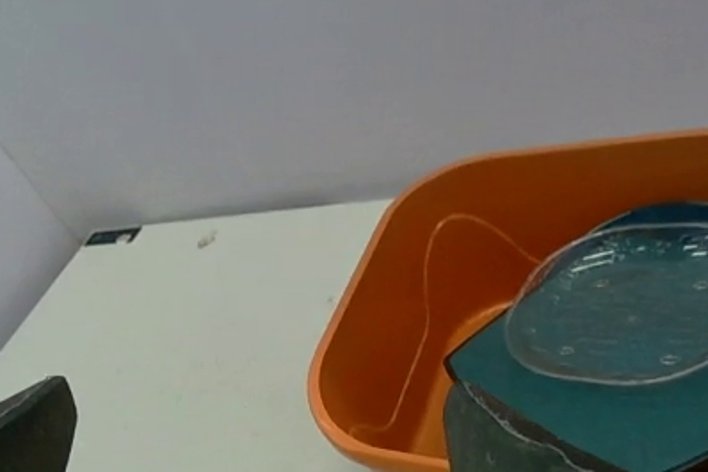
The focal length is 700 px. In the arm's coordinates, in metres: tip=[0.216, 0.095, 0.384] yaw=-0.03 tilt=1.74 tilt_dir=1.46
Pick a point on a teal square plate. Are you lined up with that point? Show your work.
Teal square plate: pixel (678, 398)
Spot straight below the gripper: below the picture
Gap right in the picture: about 0.128 m
Gap up in the picture: about 0.148 m
Picture right, in the arm's axes = (cos(yaw), sin(yaw)) = (cos(-0.03), sin(-0.03)) = (1.000, -0.030)
Picture up, in the arm's axes = (-sin(yaw), cos(yaw)) = (0.030, 1.000)
Move = gap right * picture right + gap up * picture up = 0.128 * (1.000, -0.030) + 0.148 * (0.030, 1.000) = (0.132, 0.144) m
New position = tip + move = (0.216, 0.095) + (0.132, 0.144) = (0.348, 0.239) m
Distance to move = sqrt(0.132^2 + 0.144^2) = 0.195 m
Lined up (within 0.02 m)? 0.195 >= 0.02, so no
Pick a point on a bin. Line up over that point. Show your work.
Bin: pixel (394, 398)
Spot straight below the gripper: below the picture
Gap right in the picture: about -0.036 m
Gap up in the picture: about 0.264 m
Picture right, in the arm's axes = (cos(yaw), sin(yaw)) = (cos(-0.03), sin(-0.03)) = (1.000, -0.030)
Picture up, in the arm's axes = (-sin(yaw), cos(yaw)) = (0.030, 1.000)
Move = gap right * picture right + gap up * picture up = -0.036 * (1.000, -0.030) + 0.264 * (0.030, 1.000) = (-0.028, 0.265) m
New position = tip + move = (0.216, 0.095) + (-0.028, 0.265) = (0.188, 0.360) m
Distance to move = sqrt((-0.028)^2 + 0.265^2) = 0.266 m
Lined up before the move (within 0.02 m)? 0.266 >= 0.02, so no
